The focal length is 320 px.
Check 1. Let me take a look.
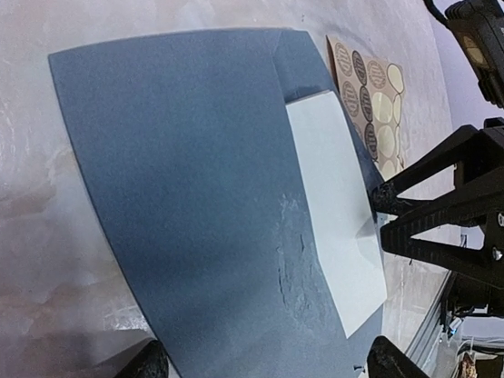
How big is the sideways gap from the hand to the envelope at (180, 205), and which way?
left 2.9 cm
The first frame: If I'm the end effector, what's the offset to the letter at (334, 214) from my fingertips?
right 3.8 cm / up 0.2 cm / forward 8.8 cm
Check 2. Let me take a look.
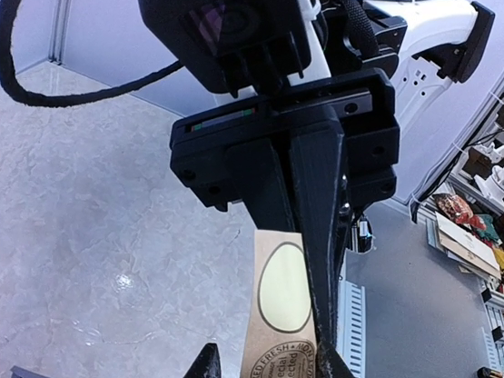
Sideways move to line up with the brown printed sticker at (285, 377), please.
right 0.5 cm
